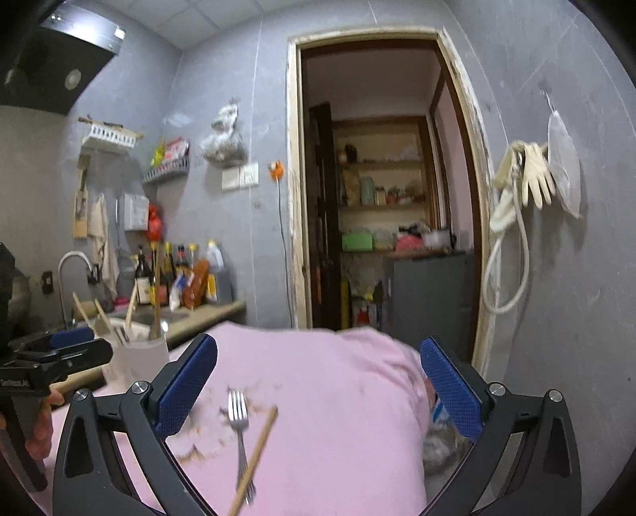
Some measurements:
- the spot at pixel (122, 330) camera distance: 21.4 centimeters
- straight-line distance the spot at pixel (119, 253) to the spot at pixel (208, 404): 93.3 centimeters
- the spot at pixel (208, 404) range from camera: 29.4 centimeters
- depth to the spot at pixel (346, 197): 208.3 centimeters
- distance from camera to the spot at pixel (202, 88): 93.0 centimeters
